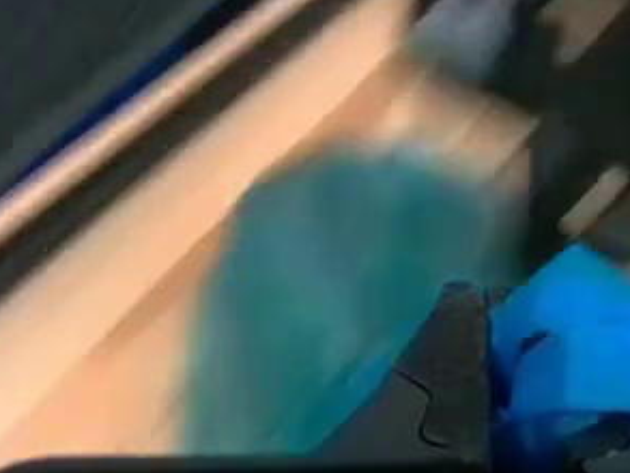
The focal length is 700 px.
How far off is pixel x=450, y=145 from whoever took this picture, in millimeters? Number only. 526
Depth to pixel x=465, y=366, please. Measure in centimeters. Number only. 7.5
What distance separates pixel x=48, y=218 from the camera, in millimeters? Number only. 422
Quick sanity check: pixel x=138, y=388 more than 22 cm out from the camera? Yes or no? yes
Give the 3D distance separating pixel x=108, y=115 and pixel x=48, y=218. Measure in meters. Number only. 0.322
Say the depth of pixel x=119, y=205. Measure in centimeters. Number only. 44.8
